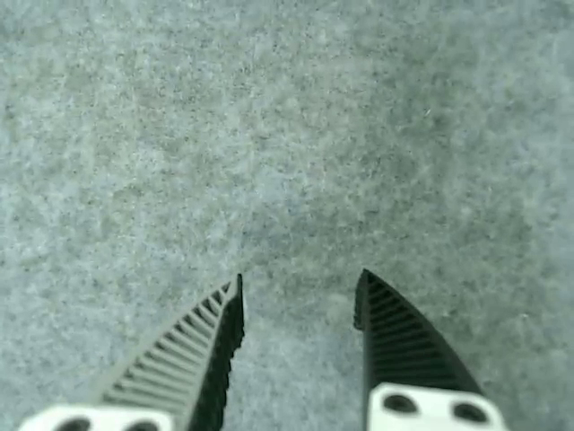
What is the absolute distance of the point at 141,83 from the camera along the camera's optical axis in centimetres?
16.3

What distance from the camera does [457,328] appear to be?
151mm

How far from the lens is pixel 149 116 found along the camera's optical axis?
161mm

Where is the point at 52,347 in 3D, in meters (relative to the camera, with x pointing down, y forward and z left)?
(0.049, 0.151, 0.087)

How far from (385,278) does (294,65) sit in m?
0.092

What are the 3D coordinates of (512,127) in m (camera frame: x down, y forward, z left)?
(-0.034, 0.159, -0.089)

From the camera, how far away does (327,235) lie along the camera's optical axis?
155 mm

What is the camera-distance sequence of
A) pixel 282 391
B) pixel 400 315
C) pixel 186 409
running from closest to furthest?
1. pixel 186 409
2. pixel 400 315
3. pixel 282 391

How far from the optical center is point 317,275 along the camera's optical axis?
15.3 cm

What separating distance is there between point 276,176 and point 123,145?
6.2 cm

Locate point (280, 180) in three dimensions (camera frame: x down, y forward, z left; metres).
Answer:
(-0.014, 0.158, 0.002)

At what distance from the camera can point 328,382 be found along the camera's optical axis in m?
0.149

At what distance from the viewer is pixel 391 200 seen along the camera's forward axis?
15.7cm

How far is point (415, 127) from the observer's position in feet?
0.524

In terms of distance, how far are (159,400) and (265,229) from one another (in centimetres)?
8.6

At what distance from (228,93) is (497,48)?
0.110 metres

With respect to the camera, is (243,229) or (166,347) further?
(243,229)

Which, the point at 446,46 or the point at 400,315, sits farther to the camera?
the point at 446,46

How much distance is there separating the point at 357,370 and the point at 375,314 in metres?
0.052

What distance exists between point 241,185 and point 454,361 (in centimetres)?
9.8

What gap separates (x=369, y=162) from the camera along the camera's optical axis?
0.159m

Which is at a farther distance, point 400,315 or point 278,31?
point 278,31

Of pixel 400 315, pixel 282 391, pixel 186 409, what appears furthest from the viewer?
pixel 282 391
